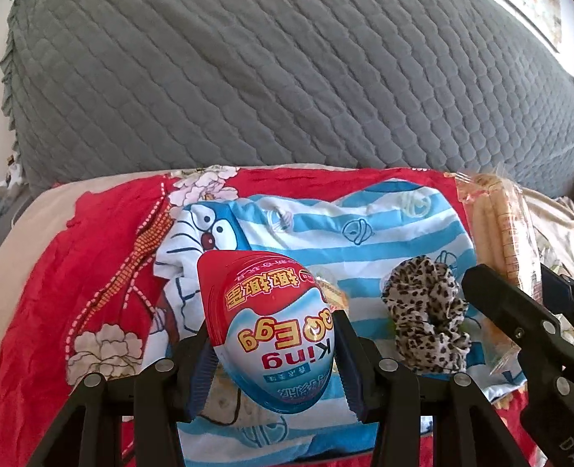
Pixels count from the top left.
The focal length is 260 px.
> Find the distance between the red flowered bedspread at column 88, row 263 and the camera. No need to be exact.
From the look of it, the red flowered bedspread at column 88, row 263 is 23 cm from the camera.
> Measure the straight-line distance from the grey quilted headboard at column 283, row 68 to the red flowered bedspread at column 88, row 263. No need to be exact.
The straight-line distance between the grey quilted headboard at column 283, row 68 and the red flowered bedspread at column 88, row 263 is 42 cm.
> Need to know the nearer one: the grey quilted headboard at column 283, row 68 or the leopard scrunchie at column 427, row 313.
Of the grey quilted headboard at column 283, row 68 and the leopard scrunchie at column 427, row 313, the lower depth value goes to the leopard scrunchie.
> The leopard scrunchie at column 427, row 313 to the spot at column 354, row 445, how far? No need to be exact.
The real-world distance between the leopard scrunchie at column 427, row 313 and the spot at column 354, row 445 is approximately 11 cm.
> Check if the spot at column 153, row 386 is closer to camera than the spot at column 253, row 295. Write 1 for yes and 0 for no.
1
